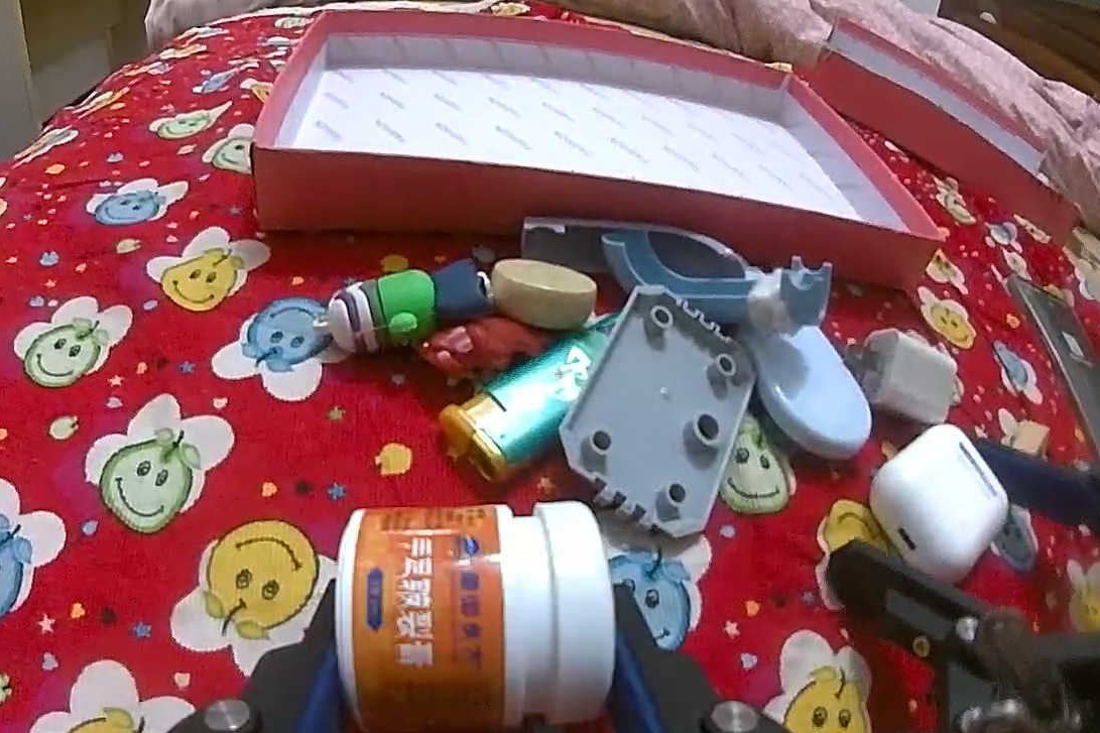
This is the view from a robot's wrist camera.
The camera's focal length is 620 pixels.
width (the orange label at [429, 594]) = 0.023 meters.
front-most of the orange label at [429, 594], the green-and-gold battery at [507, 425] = The orange label.
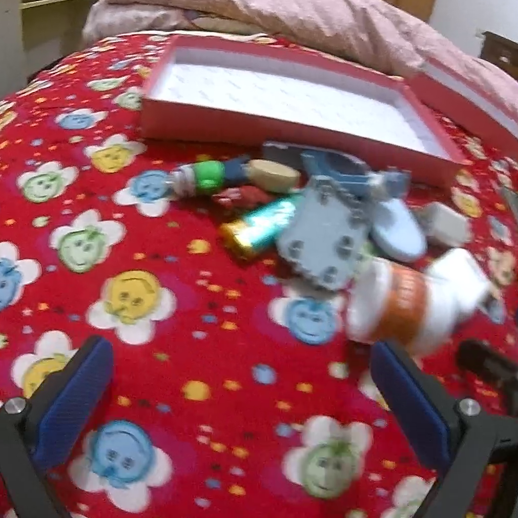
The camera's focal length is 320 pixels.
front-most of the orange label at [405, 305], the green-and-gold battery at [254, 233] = The orange label.
